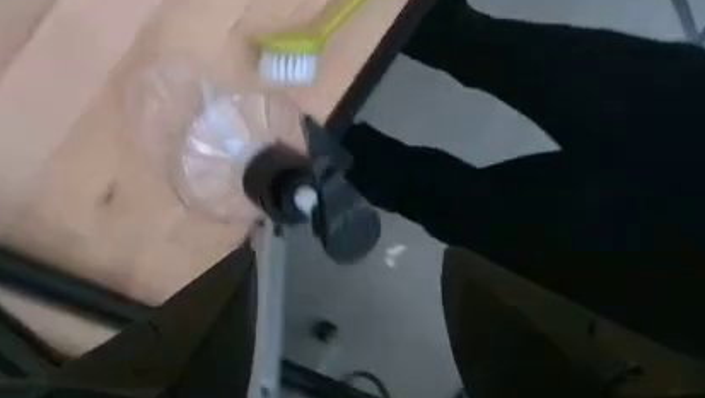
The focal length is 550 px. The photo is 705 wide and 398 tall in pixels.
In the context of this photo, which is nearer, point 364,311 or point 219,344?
point 219,344

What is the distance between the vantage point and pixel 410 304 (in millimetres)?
1838

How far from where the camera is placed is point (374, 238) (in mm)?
197

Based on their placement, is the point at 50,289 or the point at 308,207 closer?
the point at 308,207

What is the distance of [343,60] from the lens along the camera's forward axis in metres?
0.415

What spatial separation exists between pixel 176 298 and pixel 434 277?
1820 millimetres

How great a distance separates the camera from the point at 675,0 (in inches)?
81.10

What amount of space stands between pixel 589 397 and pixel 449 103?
5.225ft

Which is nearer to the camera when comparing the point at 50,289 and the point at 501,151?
the point at 50,289

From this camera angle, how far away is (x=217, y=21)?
34.8 cm

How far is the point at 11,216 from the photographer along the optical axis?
12.39 inches

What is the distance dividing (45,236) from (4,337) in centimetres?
10.5

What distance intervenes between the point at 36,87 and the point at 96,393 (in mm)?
309

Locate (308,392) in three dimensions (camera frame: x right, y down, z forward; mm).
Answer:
(-40, 169, 490)

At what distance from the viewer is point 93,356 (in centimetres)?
6.3

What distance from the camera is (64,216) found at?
333 millimetres

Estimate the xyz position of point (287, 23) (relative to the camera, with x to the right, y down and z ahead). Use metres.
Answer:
(-0.046, -0.122, 0.378)
